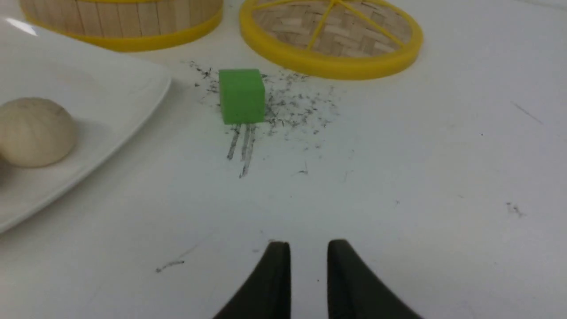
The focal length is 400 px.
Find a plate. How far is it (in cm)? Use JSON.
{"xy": [111, 93], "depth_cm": 34.9}
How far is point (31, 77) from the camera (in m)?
0.357
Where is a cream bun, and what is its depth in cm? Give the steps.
Location: (36, 132)
Edges: (39, 97), (39, 167)
Apparent span = 167 − 97 = 70 px
Physical span ≈ 4.7 cm
Depth = focal length × physical span / apparent span = 400 × 4.7 / 70 = 26.9 cm
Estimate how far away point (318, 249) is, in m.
0.258
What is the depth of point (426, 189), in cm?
30.9
